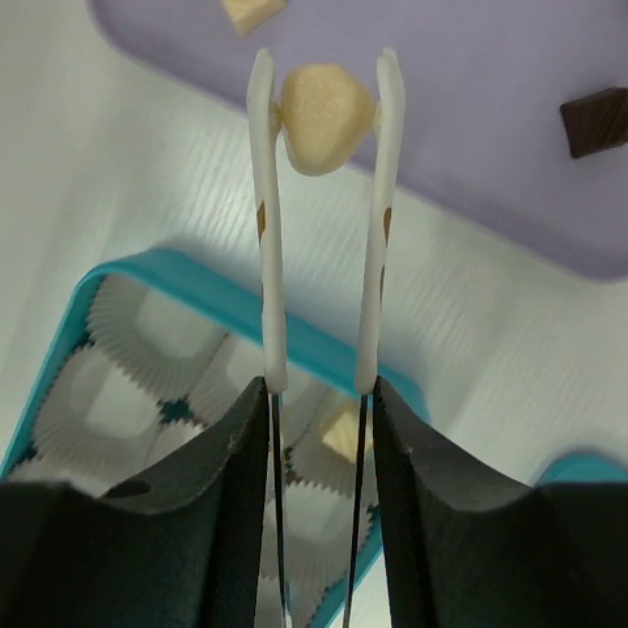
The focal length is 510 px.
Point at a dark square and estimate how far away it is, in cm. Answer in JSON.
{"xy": [598, 121], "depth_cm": 22.9}
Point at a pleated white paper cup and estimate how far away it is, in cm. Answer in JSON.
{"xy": [153, 336], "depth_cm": 28.2}
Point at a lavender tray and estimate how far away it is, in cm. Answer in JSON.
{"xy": [491, 66], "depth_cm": 24.0}
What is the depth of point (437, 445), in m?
0.094
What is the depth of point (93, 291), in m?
0.241
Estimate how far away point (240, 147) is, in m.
0.258
